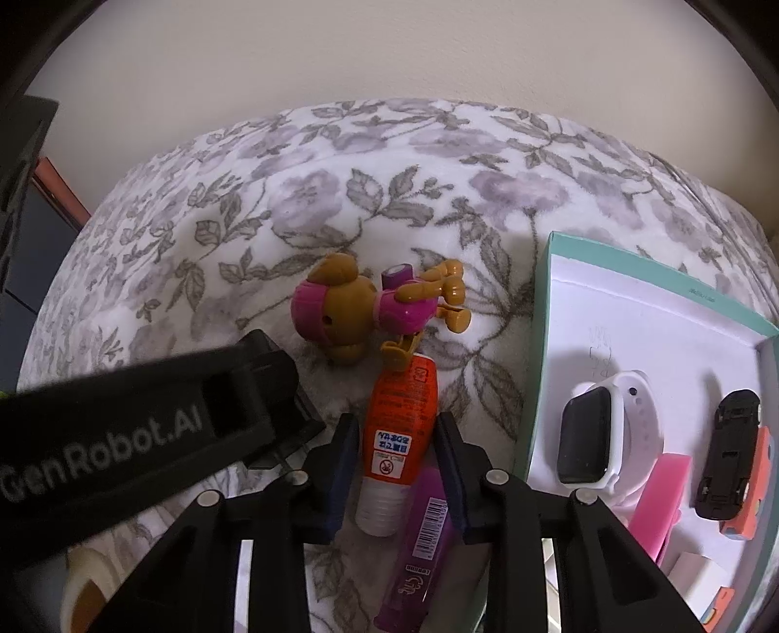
Input: Turn the photo upside down with a half-turn. Is the orange glue tube then to the left or right of the white smartwatch?
Output: right
Input: From the camera's view, is it untrue that the orange glue tube is not to the left of the white smartwatch?
Output: yes
